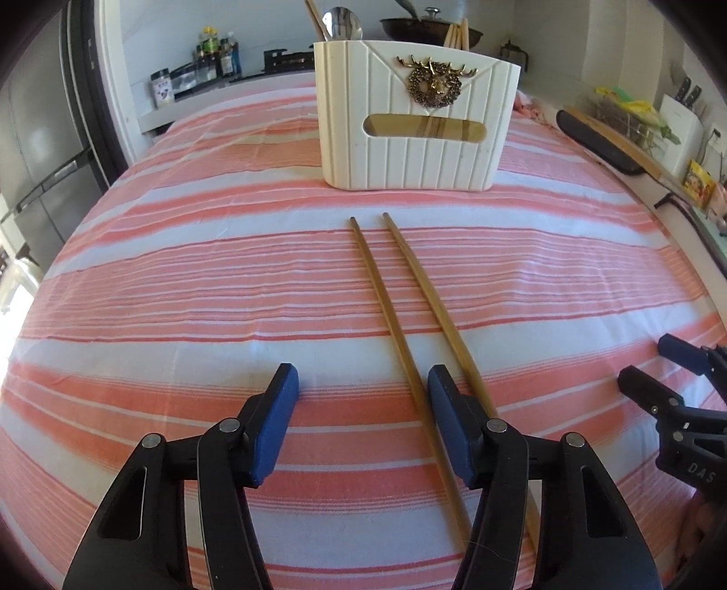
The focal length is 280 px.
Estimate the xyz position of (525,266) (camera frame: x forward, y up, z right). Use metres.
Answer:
(0.167, 0.023, 0.111)

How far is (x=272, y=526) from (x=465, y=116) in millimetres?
270

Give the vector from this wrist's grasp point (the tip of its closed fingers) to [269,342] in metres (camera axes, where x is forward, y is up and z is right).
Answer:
(0.003, 0.014, -0.046)

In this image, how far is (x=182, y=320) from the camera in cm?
14.1

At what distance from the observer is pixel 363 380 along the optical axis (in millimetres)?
123

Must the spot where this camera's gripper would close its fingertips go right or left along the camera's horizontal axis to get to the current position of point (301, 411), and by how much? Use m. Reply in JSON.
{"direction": "left", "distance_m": 0.026}

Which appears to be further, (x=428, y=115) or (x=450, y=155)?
(x=450, y=155)

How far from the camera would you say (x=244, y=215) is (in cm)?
19.8

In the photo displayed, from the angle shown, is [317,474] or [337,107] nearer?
[317,474]

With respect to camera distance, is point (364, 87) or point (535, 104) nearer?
point (364, 87)

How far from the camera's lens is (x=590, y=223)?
0.690ft

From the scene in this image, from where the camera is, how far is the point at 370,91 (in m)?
0.15

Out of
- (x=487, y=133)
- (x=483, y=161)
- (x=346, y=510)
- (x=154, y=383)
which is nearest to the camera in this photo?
(x=346, y=510)

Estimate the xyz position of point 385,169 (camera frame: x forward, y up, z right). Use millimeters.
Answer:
(205, 104, 19)

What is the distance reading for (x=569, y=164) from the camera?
30.0 centimetres

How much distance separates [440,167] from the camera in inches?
8.08

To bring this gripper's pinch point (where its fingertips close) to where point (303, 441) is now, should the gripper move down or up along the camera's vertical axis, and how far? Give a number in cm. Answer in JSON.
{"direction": "down", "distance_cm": 2.4}

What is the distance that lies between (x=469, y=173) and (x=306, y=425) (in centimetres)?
22.2

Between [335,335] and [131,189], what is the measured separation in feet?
1.18

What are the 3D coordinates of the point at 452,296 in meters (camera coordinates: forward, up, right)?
(0.151, 0.002, 0.051)

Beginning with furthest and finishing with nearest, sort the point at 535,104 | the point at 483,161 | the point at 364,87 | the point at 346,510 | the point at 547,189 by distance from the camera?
the point at 535,104, the point at 547,189, the point at 483,161, the point at 364,87, the point at 346,510

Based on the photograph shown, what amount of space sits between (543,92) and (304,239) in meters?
1.08

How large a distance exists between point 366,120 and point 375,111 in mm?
10

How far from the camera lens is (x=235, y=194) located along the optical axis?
0.22 meters

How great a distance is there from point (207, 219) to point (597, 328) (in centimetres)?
30.1

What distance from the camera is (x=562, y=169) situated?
282mm

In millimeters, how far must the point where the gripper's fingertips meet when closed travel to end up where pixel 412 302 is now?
47
